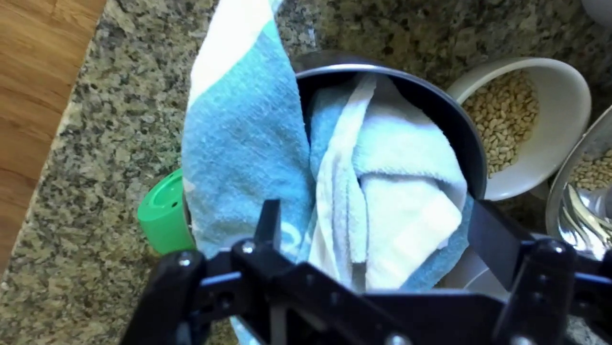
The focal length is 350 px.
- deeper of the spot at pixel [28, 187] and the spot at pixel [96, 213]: spot at pixel [28, 187]
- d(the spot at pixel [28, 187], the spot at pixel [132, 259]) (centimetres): 130
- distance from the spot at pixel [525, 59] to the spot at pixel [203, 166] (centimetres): 24
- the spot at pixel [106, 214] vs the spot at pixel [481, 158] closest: spot at pixel [481, 158]
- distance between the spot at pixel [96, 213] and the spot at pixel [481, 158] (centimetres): 35
